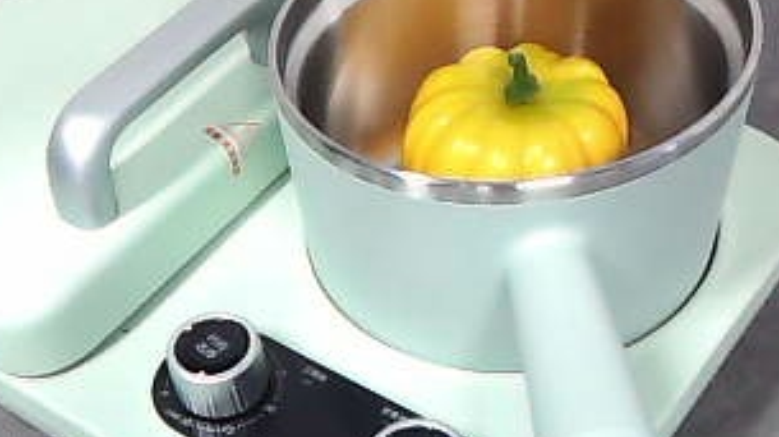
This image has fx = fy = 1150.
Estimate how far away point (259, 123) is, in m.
0.450
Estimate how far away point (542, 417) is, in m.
0.309
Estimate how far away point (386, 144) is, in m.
0.430
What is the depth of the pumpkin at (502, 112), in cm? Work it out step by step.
Actual span ~ 7.6 cm
Edges: (409, 112), (627, 112)
Span in pixels = 627 - 409 = 218 px
Distance = focal length * actual span / span in pixels = 1150 * 7.6 / 218 = 40.1 cm
